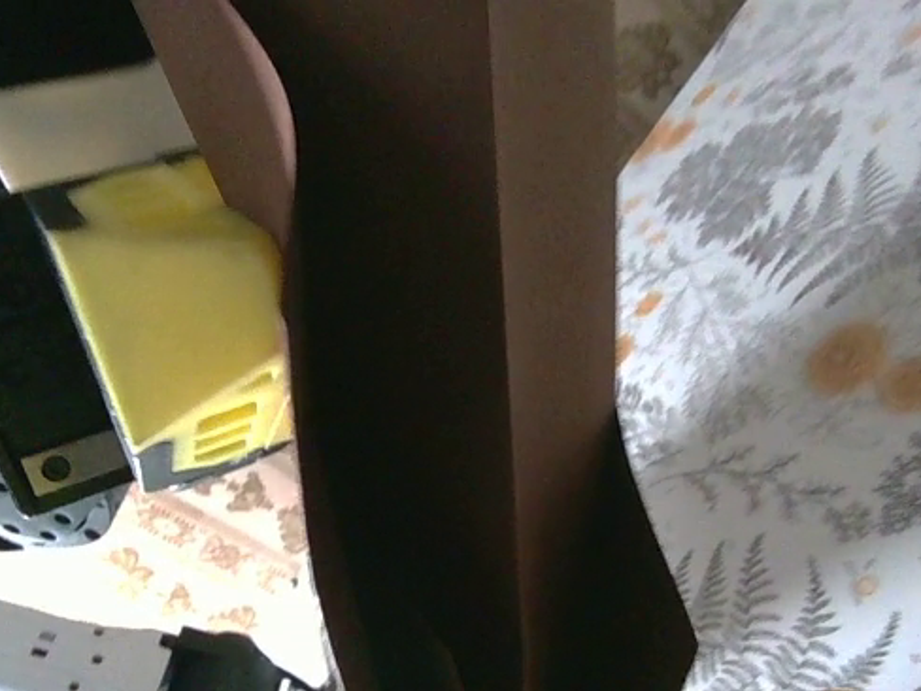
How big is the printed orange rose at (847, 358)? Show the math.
Physical size: about 3.9 cm
Opposite edges: (815, 391), (879, 327)
Size in the image = sqrt((879 - 815)^2 + (391 - 327)^2) = 91 px
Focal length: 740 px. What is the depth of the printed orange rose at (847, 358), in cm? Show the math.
Distance from the camera = focal length * physical size / size in the image = 740 * 3.9 / 91 = 31.7 cm
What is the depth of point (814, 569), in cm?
29.7
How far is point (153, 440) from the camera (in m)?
0.109
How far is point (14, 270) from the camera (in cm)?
14.4
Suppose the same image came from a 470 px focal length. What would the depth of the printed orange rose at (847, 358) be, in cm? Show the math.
Distance from the camera = focal length * physical size / size in the image = 470 * 3.9 / 91 = 20.1 cm
